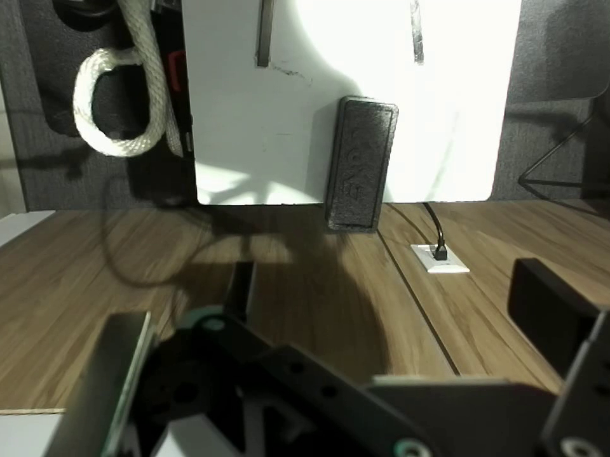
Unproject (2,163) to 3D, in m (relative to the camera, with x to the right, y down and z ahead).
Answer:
(-0.877, -0.189, 1.350)

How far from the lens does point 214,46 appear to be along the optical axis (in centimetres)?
42.8

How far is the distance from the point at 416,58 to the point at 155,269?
0.754m

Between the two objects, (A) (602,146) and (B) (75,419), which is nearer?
(B) (75,419)

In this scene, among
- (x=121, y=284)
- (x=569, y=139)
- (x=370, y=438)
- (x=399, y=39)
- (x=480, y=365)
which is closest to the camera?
(x=370, y=438)

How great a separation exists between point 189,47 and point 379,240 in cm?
83.2

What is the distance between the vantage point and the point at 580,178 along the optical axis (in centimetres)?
152.2

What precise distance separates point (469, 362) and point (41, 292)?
0.785 meters

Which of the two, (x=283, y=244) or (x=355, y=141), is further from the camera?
(x=283, y=244)

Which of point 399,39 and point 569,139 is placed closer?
point 399,39

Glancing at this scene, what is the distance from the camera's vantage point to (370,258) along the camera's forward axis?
1.065m

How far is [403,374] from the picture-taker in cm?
66.9

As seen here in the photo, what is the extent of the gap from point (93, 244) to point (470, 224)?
3.261 ft

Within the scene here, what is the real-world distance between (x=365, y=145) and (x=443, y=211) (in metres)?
1.032

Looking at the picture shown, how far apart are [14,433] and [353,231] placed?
46.6 centimetres

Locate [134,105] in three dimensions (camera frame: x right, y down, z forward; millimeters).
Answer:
(-182, -132, 496)

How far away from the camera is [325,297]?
88.6 centimetres

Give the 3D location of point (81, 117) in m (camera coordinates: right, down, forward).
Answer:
(-0.235, -0.116, 0.488)

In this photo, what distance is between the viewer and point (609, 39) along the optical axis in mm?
473

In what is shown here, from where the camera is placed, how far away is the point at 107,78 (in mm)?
488

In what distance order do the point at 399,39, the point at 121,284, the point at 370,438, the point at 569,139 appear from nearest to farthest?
the point at 370,438, the point at 399,39, the point at 121,284, the point at 569,139

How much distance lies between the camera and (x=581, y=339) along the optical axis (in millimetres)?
124

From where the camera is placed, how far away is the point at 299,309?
0.843 m
